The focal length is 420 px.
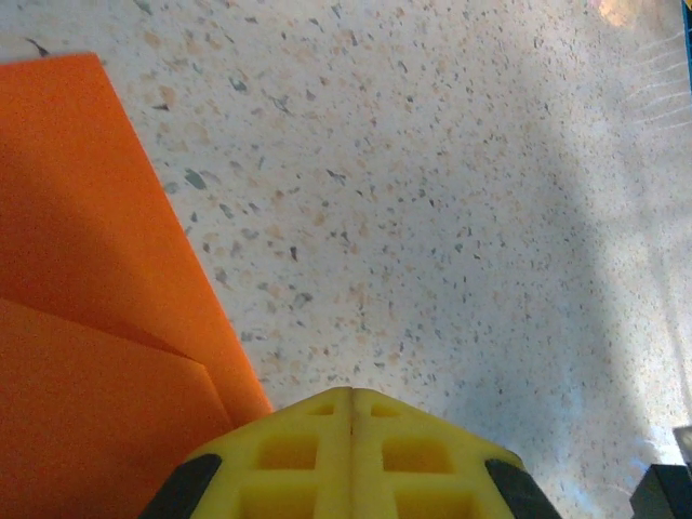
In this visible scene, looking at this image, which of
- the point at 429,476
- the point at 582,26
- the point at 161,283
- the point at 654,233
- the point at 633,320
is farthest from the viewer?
the point at 654,233

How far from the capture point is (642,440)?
27.8 centimetres

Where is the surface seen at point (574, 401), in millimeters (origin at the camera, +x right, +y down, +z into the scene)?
(116, 72, 211)

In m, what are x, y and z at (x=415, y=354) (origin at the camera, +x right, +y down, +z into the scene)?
(0.022, 0.030, 0.134)

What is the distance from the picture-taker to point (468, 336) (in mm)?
154

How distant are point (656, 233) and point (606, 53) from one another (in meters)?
0.149

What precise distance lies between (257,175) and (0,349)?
6.0cm

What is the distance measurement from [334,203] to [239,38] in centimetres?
4.7

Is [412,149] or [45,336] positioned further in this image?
[412,149]

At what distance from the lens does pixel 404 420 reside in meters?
0.075

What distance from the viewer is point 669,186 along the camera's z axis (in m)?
0.374

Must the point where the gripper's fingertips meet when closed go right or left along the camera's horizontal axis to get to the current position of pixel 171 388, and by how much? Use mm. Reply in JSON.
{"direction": "left", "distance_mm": 36}

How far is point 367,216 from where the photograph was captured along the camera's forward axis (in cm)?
12.4

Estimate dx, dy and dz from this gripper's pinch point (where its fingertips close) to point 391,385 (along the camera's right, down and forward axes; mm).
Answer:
(13, 4, 33)

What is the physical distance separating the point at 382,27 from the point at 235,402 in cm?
11.9

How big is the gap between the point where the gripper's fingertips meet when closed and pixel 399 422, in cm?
2.1

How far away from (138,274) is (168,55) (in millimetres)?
47

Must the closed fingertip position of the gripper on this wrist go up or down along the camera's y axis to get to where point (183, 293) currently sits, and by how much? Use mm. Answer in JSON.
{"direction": "up", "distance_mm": 27}

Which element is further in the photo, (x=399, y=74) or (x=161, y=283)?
(x=399, y=74)

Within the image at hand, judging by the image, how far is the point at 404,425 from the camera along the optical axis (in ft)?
0.241

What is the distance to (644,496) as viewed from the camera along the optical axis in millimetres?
119

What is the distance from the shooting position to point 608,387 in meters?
0.243

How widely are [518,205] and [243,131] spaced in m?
0.132

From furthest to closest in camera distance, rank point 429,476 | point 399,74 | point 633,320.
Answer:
point 633,320
point 399,74
point 429,476

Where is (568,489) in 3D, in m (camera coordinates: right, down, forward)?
(0.107, 0.111, 0.201)

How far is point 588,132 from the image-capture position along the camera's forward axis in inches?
9.82

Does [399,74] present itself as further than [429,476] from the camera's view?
Yes
